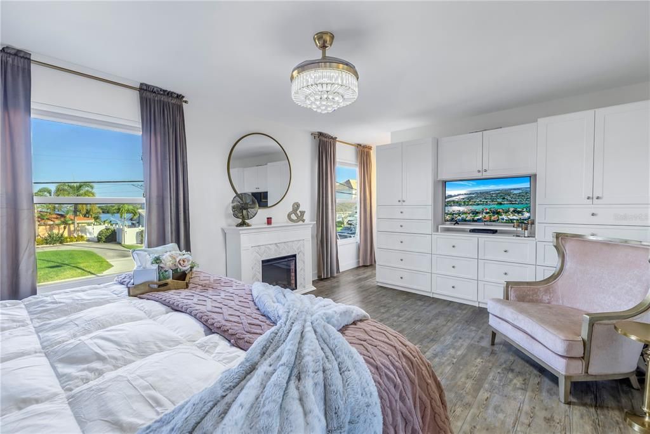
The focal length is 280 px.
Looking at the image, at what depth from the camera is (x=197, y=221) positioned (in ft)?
10.9

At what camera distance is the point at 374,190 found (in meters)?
6.20

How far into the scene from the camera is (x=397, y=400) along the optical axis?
104 centimetres

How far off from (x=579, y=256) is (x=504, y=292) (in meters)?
0.66

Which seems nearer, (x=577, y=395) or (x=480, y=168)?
(x=577, y=395)

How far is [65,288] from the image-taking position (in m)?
2.54

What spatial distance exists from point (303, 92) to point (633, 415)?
2.88 metres

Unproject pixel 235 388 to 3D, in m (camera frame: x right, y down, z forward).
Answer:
(-0.26, 0.50, 0.82)

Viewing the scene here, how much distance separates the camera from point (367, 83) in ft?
9.26

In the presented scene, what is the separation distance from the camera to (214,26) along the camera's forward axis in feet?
6.29

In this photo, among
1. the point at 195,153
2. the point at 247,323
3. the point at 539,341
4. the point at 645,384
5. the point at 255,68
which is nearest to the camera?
the point at 247,323

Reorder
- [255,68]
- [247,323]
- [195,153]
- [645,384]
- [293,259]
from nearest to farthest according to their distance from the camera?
[247,323] → [645,384] → [255,68] → [195,153] → [293,259]

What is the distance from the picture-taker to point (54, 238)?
98.6 inches

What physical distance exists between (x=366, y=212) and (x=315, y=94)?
3.91 m

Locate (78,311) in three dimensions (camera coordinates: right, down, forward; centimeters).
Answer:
(-131, 50, 151)

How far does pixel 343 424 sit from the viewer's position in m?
0.83

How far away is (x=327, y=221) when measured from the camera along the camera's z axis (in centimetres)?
490

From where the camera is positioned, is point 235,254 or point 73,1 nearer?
point 73,1

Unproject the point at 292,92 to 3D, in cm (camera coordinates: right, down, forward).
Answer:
(-24, -91, 210)

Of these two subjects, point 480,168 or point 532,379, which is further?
point 480,168

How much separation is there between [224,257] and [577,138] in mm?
4111

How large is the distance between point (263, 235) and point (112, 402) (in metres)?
2.91

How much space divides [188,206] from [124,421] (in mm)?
2663
